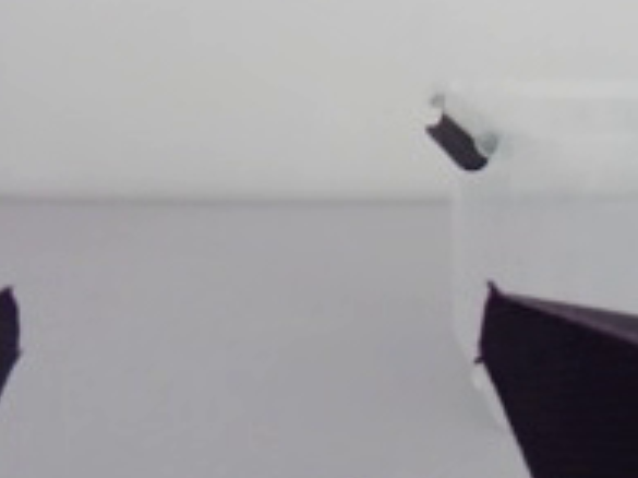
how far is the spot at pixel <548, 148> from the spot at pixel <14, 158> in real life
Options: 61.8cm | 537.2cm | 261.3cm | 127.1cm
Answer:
61.8cm
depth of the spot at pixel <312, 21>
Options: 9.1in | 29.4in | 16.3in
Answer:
29.4in
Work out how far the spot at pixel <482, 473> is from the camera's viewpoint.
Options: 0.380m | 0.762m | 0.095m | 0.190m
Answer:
0.380m
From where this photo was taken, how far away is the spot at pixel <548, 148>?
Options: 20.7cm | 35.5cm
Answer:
35.5cm
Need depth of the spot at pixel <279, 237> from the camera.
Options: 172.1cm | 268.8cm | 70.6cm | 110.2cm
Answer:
70.6cm
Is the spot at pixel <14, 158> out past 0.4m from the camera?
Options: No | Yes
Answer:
Yes
